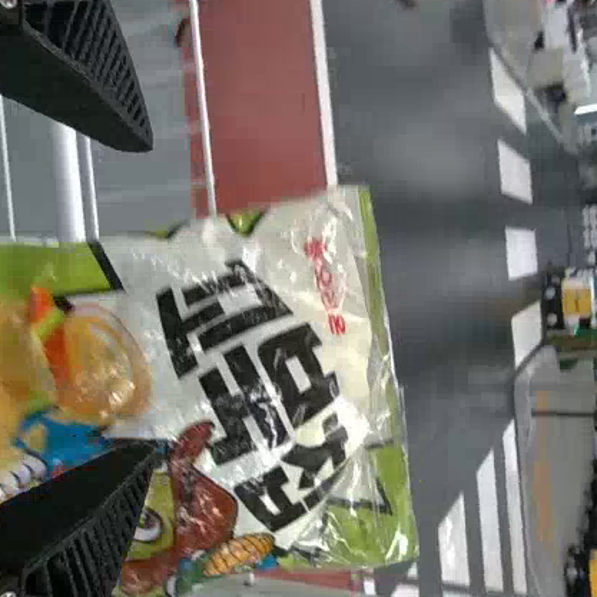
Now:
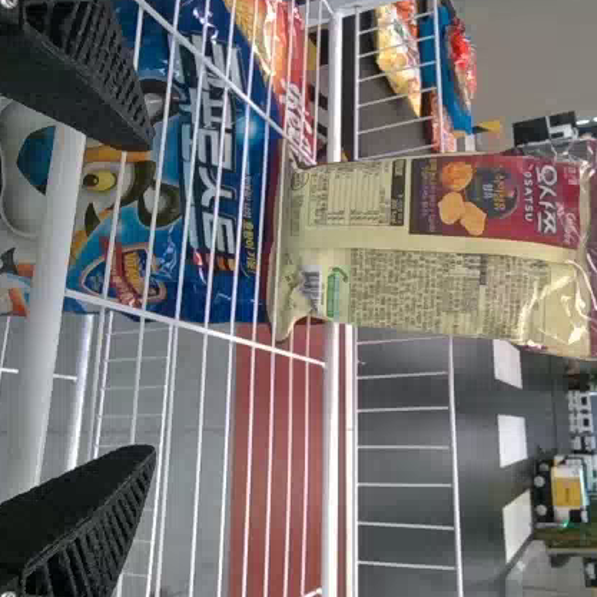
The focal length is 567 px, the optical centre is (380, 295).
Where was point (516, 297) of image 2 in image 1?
out of view
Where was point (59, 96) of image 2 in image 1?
on the gripper
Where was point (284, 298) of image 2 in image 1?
out of view
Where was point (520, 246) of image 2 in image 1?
out of view
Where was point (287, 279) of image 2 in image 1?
out of view
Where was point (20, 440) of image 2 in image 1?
out of view
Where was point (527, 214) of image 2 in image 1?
out of view
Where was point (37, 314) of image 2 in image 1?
out of view
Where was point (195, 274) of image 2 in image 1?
out of view
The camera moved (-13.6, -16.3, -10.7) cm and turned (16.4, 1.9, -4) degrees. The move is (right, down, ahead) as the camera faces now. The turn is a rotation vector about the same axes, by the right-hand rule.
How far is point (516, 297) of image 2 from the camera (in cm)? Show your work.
Match in image 1: out of view, so can't triangulate
Depth: about 37.1 cm
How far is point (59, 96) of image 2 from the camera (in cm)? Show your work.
Match in image 1: it moves with the camera, so can't triangulate
Depth: about 13.3 cm
